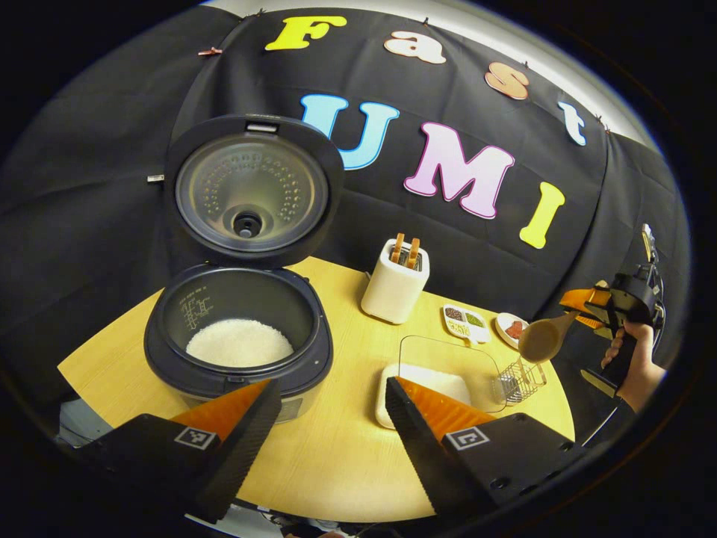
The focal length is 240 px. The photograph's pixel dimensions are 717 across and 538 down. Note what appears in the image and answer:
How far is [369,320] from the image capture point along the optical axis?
22.80 inches

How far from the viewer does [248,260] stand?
34.0 centimetres

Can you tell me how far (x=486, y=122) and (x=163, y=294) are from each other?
1.004 metres

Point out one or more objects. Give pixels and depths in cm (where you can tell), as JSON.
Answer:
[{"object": "dark rice cooker", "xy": [238, 359], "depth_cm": 30.4}, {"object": "wire chopstick holder", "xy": [519, 377]}, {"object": "white toaster", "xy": [395, 280], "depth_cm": 52.9}, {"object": "wooden spoon", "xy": [541, 338]}, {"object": "divided dish", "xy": [466, 320], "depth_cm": 67.8}]

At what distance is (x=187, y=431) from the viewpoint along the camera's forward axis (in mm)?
54

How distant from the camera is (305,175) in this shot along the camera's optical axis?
0.902 ft

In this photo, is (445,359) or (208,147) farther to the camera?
(445,359)

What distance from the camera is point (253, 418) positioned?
3.31 inches

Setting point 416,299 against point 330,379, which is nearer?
point 330,379

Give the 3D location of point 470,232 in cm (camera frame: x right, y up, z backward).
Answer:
(39.9, 14.5, -77.0)

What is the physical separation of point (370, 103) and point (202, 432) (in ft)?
2.960

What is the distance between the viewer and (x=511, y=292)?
85.1 centimetres

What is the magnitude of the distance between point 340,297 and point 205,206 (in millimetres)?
441

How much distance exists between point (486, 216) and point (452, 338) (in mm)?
489

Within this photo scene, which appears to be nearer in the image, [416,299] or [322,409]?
[322,409]

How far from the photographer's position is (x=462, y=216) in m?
0.751

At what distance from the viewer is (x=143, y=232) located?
2.037 feet

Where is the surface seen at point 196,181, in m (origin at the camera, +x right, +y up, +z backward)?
(-0.204, 0.131, -0.236)
